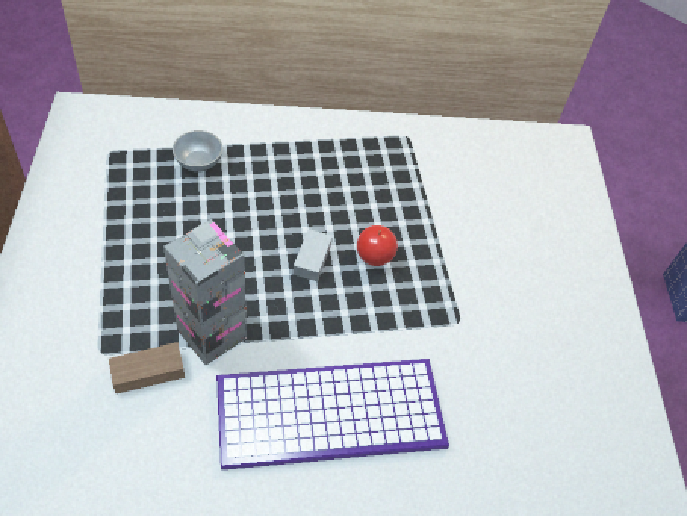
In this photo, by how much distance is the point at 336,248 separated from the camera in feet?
3.991

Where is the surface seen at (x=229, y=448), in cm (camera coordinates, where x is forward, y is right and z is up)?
(99.6, -14.8, -24.6)

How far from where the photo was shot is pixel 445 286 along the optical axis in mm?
1193

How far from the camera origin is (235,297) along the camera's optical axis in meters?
0.999

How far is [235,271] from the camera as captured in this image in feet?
3.126

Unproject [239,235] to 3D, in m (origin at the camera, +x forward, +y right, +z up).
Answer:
(1.215, -0.165, 0.036)

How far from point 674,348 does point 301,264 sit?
154.3 centimetres

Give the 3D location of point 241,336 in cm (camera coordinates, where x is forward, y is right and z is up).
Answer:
(109.3, -14.6, -11.2)

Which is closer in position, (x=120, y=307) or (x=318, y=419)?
(x=318, y=419)

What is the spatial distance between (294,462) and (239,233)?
1.256ft

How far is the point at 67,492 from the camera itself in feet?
3.154

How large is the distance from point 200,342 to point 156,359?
0.226ft

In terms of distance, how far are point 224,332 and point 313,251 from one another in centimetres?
20.8

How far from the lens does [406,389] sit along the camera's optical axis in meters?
1.072

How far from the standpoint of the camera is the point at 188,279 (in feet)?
3.032

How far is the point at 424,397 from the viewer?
1.065 meters

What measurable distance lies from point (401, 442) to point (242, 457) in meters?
0.209

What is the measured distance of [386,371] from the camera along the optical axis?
1085mm

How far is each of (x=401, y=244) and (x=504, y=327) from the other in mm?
206
